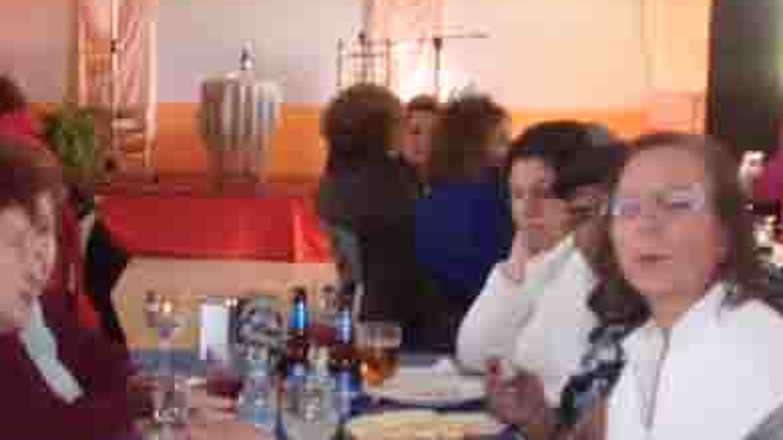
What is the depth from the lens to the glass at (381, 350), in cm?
337.0
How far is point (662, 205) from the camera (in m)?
2.564
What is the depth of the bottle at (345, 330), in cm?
321.4
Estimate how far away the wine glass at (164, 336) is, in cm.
361.8
